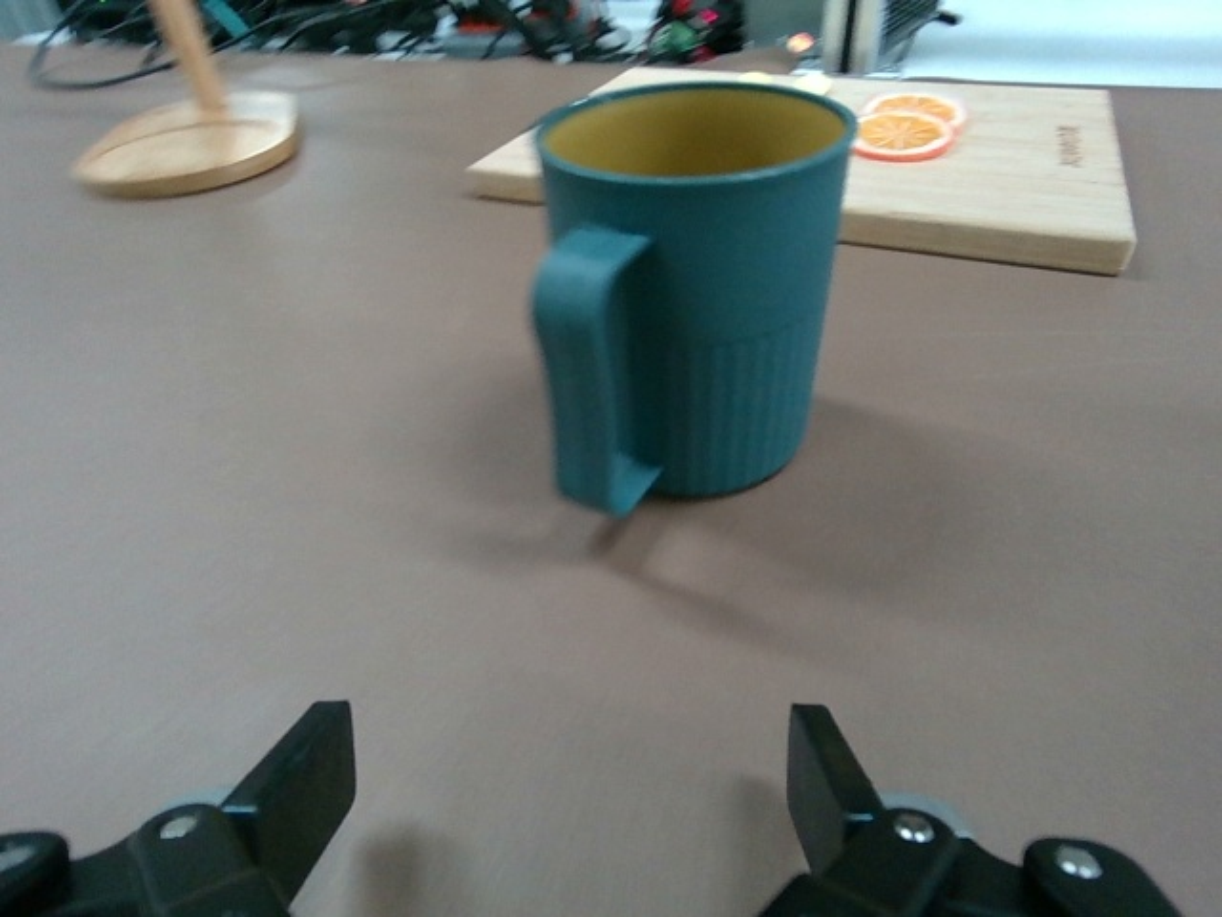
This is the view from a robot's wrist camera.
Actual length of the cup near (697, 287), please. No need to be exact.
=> I'd guess 12 cm.
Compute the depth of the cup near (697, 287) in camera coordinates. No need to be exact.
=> Approximately 17 cm.
